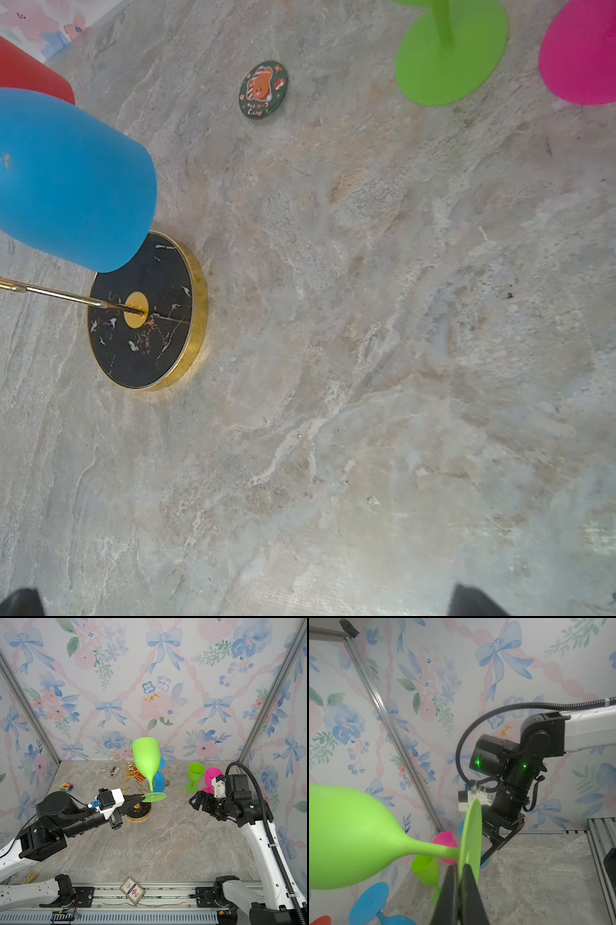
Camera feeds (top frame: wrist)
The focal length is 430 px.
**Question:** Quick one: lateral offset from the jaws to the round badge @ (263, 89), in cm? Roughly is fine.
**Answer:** For the round badge @ (263, 89): 2 cm right.

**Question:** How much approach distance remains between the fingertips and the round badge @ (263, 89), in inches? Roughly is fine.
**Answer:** I'd say 15 in.

